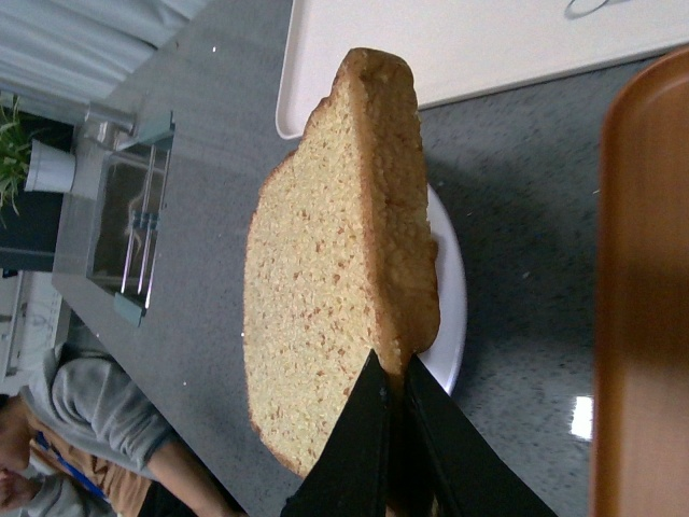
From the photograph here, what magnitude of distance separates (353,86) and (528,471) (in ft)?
0.680

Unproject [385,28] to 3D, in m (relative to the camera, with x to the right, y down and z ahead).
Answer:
(0.032, -0.186, 0.338)

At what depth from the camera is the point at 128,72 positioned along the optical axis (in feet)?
3.463

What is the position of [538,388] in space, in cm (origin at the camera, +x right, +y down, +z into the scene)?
(9.9, 6.4, 21.7)

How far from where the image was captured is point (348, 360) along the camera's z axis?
10.8 centimetres

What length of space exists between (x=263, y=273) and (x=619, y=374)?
0.543 feet

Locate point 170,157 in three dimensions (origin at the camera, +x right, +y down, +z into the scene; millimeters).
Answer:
(-299, -181, 732)

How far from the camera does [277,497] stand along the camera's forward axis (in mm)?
381

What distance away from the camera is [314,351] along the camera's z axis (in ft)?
0.431

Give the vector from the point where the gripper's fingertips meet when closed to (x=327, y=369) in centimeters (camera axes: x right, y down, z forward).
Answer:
(-1.3, 0.8, 2.1)

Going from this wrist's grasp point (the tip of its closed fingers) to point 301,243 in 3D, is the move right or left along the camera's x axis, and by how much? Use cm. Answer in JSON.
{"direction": "left", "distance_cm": 2.2}

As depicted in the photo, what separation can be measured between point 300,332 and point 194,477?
3.459 feet

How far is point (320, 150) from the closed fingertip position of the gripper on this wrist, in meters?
0.064

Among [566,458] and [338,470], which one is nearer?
[338,470]

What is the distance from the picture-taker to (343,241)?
0.361 feet

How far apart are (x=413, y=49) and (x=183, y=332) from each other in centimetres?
47.2

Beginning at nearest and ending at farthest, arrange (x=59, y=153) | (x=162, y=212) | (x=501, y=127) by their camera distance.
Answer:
1. (x=501, y=127)
2. (x=162, y=212)
3. (x=59, y=153)

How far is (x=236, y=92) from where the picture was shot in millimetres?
547

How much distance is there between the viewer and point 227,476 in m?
0.457

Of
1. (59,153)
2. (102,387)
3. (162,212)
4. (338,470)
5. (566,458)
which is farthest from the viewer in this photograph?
(59,153)

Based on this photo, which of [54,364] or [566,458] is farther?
[54,364]

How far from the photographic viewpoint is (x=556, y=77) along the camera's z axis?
22.6 cm

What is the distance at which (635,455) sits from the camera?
0.596 feet

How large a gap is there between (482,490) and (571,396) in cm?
17.3

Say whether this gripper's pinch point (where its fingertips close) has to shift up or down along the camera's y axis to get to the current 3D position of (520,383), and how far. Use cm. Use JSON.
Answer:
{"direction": "down", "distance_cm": 4.1}

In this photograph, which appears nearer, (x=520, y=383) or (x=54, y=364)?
(x=520, y=383)
